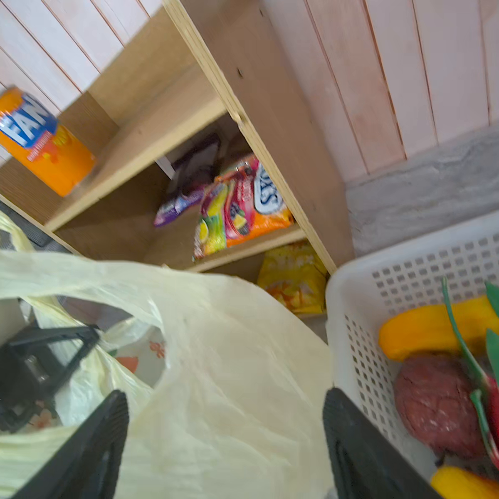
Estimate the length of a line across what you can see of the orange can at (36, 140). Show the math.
Actual size ≈ 6.2 cm
Edges: (18, 160), (57, 119)
Size in pixels = √((57 - 18)² + (160 - 119)²) = 57 px
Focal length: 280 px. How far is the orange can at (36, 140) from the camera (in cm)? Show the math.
Distance from the camera = focal length × actual size / size in pixels = 280 × 6.2 / 57 = 30.5 cm
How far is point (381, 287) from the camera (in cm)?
31.1
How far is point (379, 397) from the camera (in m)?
0.264
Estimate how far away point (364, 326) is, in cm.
31.4
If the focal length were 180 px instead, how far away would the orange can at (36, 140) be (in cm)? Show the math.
Distance from the camera = focal length × actual size / size in pixels = 180 × 6.2 / 57 = 19.6 cm
